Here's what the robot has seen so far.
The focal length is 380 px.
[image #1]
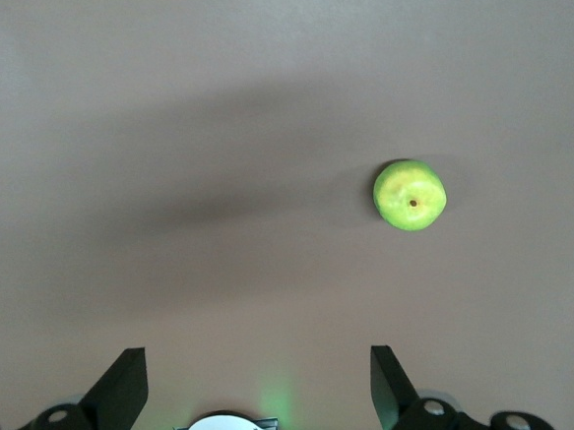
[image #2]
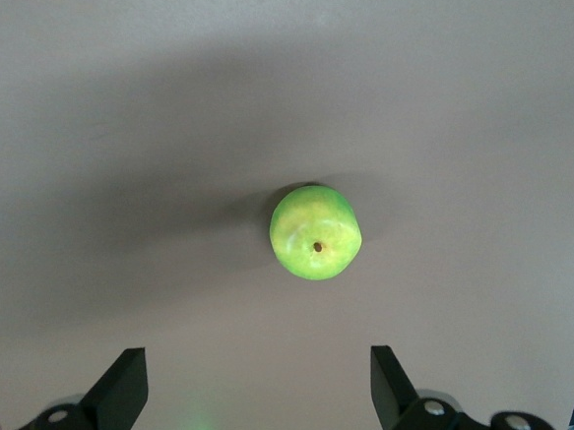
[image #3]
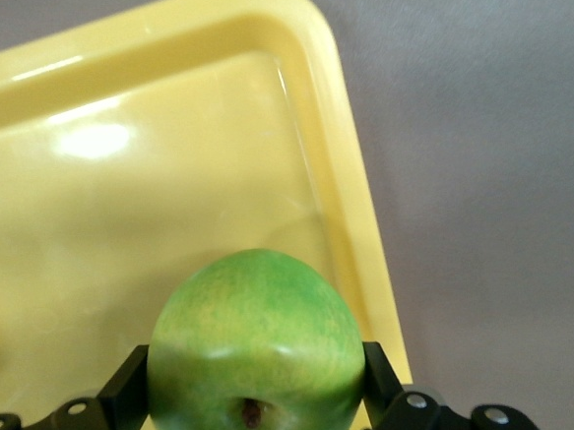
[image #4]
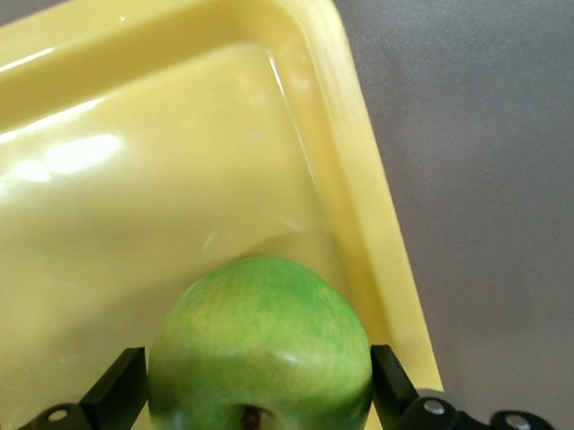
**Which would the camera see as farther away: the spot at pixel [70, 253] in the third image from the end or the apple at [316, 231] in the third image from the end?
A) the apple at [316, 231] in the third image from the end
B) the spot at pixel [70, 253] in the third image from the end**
B

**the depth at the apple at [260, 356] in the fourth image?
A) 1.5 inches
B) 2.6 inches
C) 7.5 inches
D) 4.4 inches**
D

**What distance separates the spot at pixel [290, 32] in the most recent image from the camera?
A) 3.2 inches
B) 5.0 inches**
B

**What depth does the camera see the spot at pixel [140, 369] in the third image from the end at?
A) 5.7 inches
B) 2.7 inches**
A

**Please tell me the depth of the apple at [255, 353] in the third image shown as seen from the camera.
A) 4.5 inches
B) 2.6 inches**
A

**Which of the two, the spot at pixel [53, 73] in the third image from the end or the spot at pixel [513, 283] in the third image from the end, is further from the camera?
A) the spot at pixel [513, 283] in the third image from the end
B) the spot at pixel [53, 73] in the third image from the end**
A

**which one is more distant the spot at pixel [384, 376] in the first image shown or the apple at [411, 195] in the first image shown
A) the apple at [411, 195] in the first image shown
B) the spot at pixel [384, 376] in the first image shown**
A

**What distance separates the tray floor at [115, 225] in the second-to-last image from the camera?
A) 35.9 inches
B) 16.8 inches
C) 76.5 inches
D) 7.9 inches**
D

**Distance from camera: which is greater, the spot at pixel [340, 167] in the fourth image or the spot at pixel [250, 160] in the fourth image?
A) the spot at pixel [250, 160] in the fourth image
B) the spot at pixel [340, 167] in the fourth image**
A

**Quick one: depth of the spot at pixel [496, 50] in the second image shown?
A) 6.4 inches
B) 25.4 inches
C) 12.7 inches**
C

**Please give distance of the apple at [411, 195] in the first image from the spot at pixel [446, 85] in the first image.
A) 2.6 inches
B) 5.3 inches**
B

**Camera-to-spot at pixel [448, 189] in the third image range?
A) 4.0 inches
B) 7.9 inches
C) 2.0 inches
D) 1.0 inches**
B

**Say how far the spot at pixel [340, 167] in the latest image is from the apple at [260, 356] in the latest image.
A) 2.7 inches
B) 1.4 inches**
A

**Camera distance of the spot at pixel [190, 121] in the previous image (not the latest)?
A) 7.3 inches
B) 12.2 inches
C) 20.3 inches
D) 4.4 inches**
A

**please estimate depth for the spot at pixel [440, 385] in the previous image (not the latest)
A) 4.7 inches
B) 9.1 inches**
B

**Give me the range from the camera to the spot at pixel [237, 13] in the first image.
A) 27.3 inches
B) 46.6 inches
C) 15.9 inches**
C

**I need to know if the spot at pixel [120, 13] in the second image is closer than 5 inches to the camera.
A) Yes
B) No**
B

